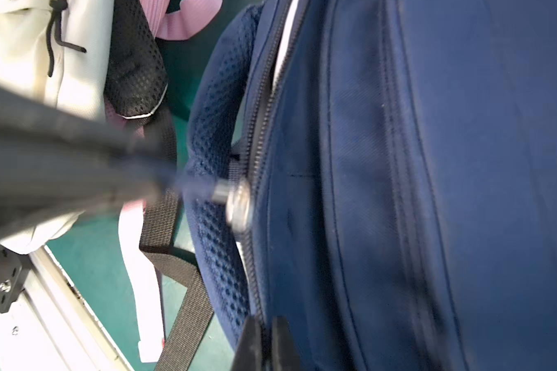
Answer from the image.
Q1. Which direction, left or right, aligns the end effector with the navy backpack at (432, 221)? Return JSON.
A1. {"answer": "right"}

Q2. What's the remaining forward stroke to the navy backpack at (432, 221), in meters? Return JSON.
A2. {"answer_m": 0.012}

